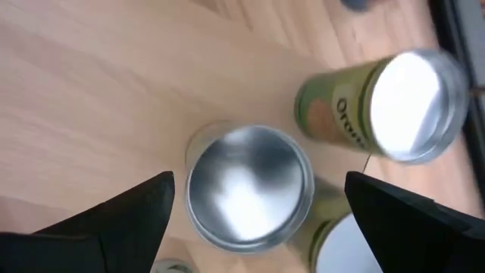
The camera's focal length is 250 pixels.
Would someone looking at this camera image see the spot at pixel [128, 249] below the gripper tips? yes
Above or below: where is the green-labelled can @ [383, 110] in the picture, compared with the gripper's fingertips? above
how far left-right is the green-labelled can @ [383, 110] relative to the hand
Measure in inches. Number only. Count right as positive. 2.8
